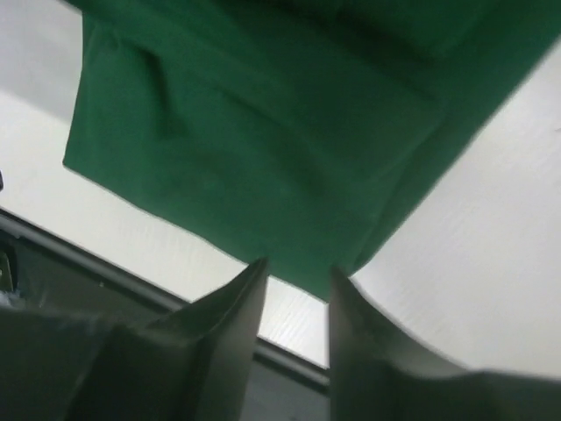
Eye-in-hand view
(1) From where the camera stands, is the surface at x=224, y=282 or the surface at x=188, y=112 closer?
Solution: the surface at x=188, y=112
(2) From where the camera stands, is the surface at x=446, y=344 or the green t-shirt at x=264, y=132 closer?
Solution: the green t-shirt at x=264, y=132
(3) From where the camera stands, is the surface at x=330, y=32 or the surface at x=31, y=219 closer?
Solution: the surface at x=330, y=32
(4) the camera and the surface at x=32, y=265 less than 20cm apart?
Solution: no
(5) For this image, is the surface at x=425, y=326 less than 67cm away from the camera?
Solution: yes
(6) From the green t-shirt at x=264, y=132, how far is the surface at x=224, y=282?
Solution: about 14.2cm
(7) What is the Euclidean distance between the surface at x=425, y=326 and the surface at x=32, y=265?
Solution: about 35.2cm
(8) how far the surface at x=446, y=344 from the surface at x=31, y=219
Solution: about 36.0cm
